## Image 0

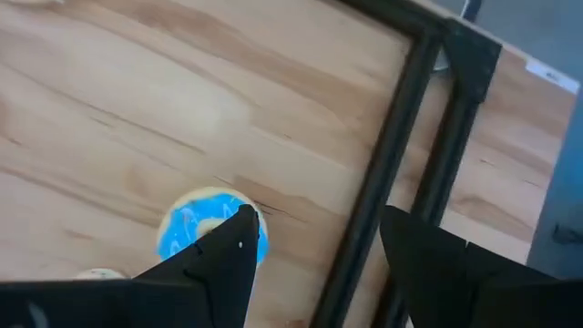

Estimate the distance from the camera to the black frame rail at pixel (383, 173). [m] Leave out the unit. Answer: 0.259
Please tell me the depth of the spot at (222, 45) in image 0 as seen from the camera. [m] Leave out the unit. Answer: 0.250
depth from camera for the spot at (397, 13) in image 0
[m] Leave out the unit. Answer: 0.268
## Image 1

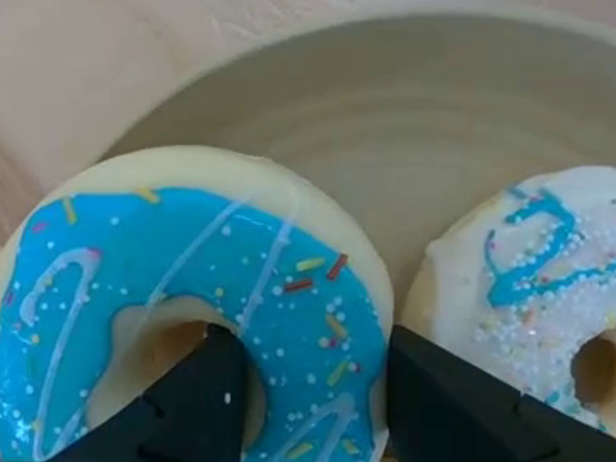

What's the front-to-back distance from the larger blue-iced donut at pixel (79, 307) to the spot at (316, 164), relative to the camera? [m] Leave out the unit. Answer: 0.050
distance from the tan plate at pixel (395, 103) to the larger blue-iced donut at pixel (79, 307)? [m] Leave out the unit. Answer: 0.087
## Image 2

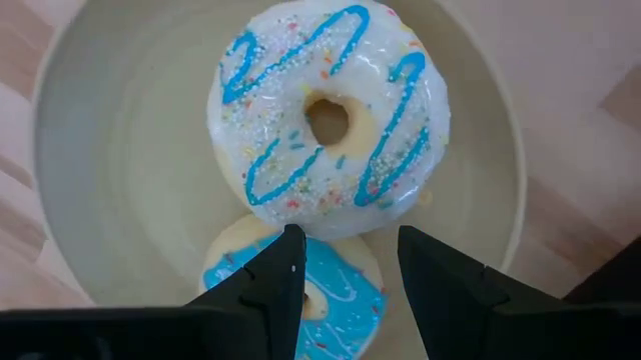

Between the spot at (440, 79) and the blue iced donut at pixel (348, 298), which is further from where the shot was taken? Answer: blue iced donut at pixel (348, 298)
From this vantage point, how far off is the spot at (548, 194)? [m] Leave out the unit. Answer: 0.140
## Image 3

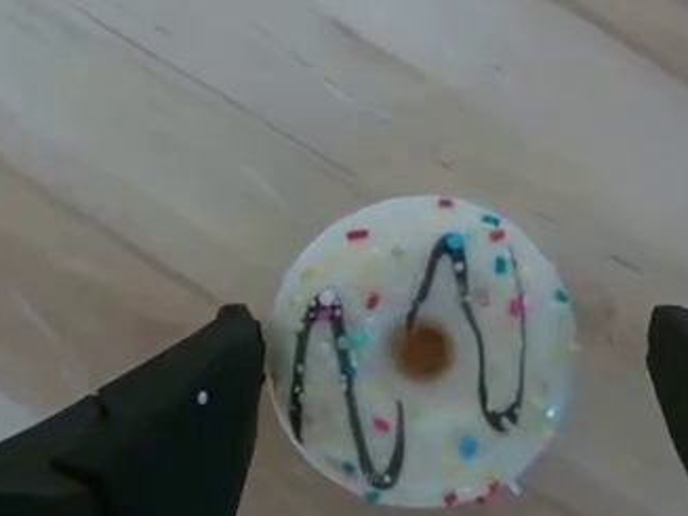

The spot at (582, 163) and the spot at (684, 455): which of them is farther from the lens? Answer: spot at (582, 163)
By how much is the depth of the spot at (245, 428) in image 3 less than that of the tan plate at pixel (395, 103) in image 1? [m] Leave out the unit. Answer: 0.038
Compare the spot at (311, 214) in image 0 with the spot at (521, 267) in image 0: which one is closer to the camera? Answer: spot at (521, 267) in image 0
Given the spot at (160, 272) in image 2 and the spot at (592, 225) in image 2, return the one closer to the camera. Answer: spot at (592, 225) in image 2
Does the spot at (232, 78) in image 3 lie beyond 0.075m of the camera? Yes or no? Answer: yes
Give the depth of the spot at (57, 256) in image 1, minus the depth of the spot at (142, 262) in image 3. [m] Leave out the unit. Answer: -0.037
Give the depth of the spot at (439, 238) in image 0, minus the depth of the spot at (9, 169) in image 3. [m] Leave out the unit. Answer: -0.047
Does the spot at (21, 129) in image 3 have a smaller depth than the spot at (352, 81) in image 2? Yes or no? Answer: no
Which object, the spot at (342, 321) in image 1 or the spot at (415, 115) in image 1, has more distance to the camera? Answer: spot at (415, 115) in image 1
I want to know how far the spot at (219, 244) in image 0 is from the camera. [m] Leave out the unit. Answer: 0.075
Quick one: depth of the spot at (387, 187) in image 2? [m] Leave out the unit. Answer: 0.102
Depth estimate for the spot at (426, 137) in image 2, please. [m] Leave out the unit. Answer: 0.099
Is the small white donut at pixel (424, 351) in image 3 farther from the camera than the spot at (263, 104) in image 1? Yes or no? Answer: no
